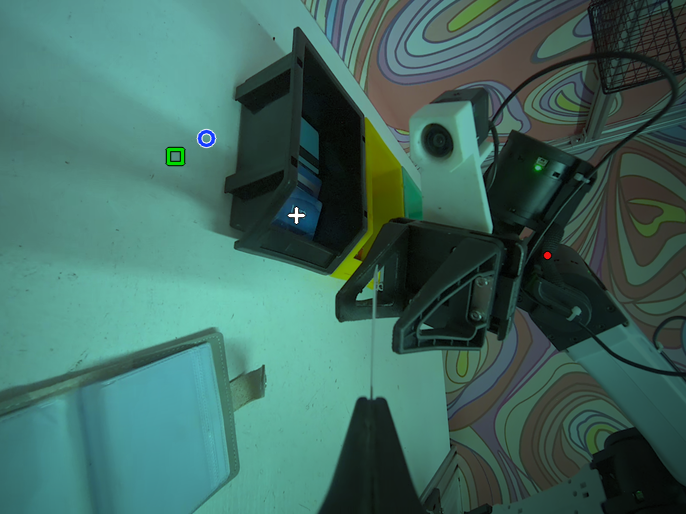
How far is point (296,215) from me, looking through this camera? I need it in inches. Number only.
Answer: 12.0
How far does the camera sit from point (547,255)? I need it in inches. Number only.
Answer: 9.1
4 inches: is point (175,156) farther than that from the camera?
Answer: Yes
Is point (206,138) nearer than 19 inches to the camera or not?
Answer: Yes
